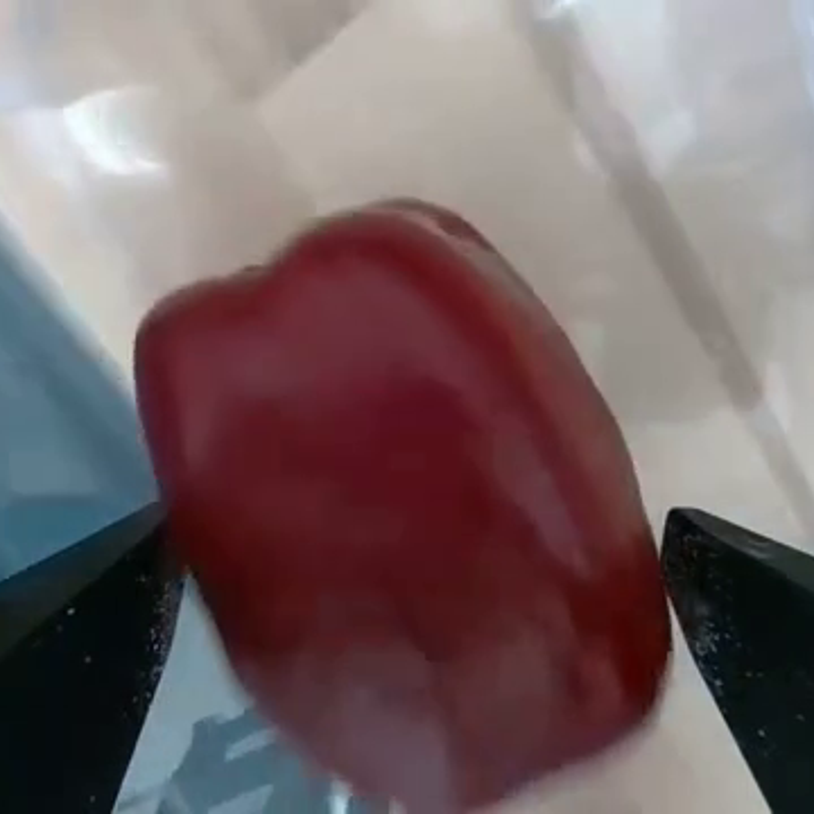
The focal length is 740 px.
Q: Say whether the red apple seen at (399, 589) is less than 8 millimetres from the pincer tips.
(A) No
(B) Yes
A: (A)
